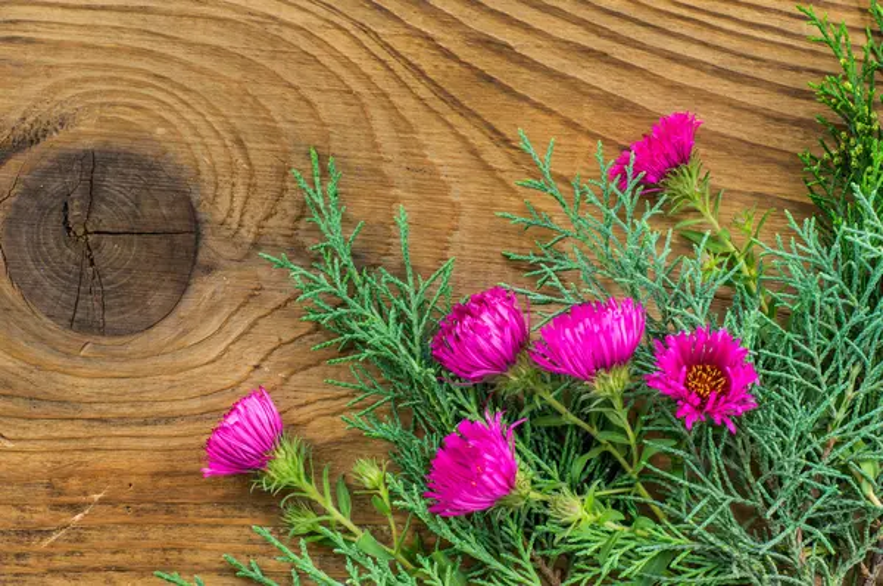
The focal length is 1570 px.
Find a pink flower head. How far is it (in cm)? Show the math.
Pixel: (590, 337)
Edges: (534, 361), (643, 317)
Size in pixels = √((643 - 534)² + (361 - 317)²) = 118 px
Physical size ≈ 3.0 cm
Depth = focal length × physical size / size in pixels = 1570 × 3.0 / 118 = 39.9 cm
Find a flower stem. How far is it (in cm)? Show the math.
Pixel: (702, 203)
Edges: (680, 168), (768, 314)
Size in pixels = √((768 - 680)² + (314 - 168)²) = 170 px
Physical size ≈ 4.8 cm
Depth = focal length × physical size / size in pixels = 1570 × 4.8 / 170 = 44.3 cm
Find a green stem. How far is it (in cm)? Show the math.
Pixel: (726, 240)
Edges: (693, 180), (768, 314)
Size in pixels = √((768 - 693)² + (314 - 180)²) = 154 px
Physical size ≈ 4.4 cm
Depth = focal length × physical size / size in pixels = 1570 × 4.4 / 154 = 44.9 cm
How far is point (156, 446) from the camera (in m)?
0.46
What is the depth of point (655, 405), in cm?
43.4
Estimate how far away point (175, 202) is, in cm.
46.0
